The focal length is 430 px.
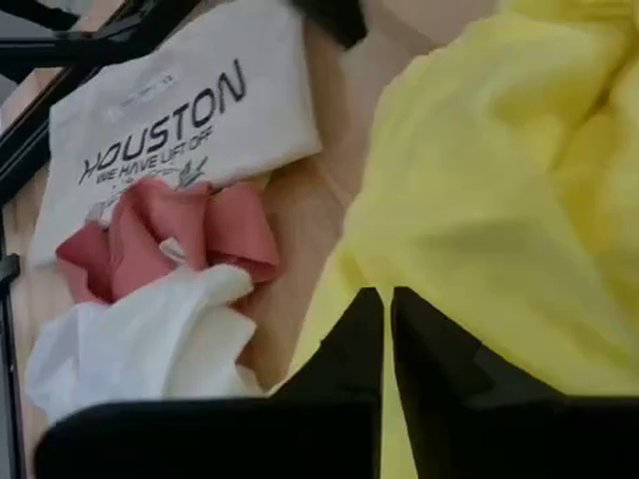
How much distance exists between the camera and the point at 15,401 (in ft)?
1.214

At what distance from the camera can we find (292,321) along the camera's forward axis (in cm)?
25.6

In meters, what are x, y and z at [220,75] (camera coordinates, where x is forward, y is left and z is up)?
(0.326, 0.073, 0.122)

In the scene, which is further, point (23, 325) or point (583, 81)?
point (23, 325)

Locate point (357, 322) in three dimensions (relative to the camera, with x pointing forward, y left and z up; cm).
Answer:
(8.2, -0.7, -1.6)

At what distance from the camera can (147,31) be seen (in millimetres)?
436

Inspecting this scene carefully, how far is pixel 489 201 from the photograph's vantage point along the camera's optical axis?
0.393ft

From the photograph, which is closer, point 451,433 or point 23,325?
point 451,433

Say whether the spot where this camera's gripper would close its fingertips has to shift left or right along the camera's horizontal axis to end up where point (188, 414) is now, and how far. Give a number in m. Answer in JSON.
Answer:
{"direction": "left", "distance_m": 0.030}

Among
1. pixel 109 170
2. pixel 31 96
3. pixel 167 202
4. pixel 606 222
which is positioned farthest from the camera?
pixel 31 96

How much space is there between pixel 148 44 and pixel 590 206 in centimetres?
44.6

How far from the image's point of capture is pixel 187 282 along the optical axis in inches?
10.09

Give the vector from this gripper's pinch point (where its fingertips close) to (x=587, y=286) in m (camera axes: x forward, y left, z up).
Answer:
(0.008, -0.057, 0.005)

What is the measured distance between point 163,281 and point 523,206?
0.703 feet

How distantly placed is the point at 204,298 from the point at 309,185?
0.096 metres

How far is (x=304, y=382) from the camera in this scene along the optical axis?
0.203 ft

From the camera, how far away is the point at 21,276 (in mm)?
430

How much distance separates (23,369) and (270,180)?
0.273 meters

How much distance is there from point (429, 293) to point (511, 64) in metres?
0.080

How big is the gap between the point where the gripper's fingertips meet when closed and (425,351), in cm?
3.1

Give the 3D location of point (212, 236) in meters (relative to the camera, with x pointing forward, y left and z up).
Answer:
(0.278, 0.067, 0.002)

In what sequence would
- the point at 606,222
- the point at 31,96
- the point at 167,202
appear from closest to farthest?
the point at 606,222
the point at 167,202
the point at 31,96

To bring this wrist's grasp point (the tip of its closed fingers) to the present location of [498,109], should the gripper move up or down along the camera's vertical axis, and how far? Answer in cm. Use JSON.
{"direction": "up", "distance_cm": 5.9}

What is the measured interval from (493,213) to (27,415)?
395mm

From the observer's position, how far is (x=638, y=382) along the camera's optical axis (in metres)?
0.117

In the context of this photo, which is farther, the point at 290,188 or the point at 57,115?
the point at 57,115

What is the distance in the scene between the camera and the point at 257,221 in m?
0.269
